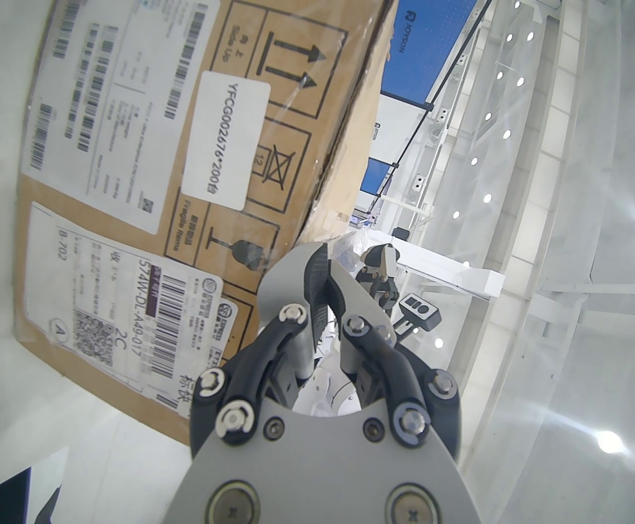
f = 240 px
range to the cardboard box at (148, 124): 10 cm
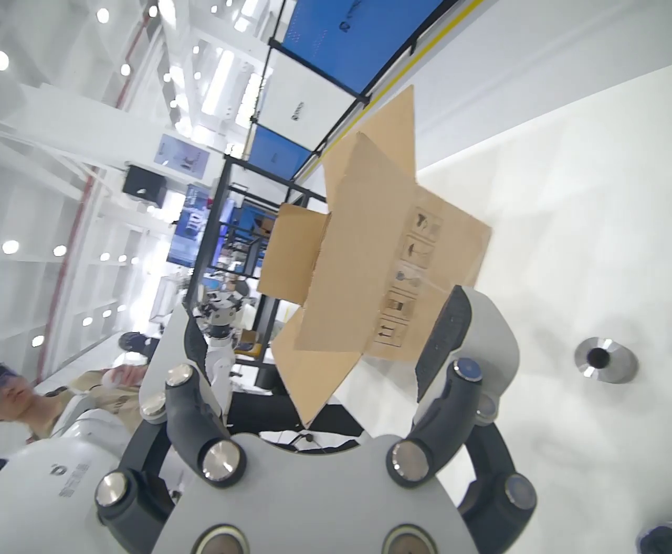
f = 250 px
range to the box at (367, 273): 30 cm
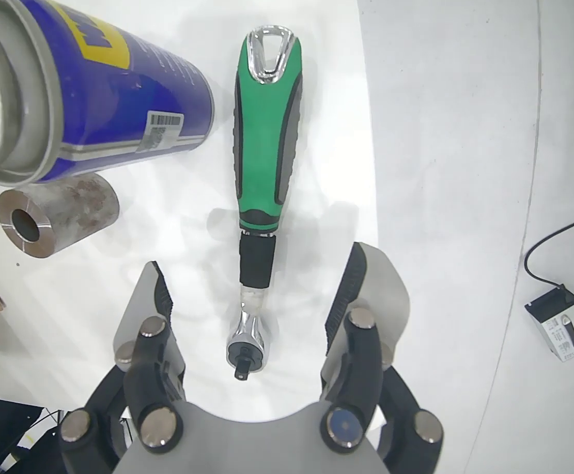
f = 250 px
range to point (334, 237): 15 cm
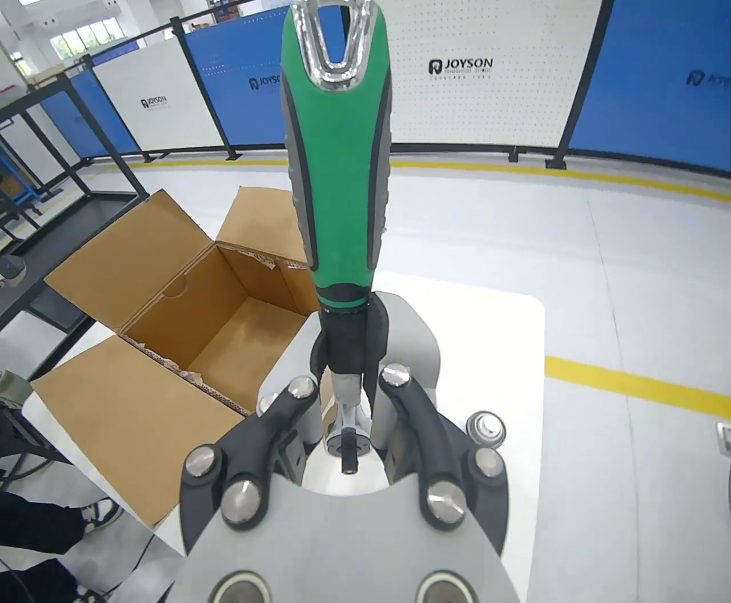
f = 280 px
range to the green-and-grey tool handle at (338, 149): 7 cm
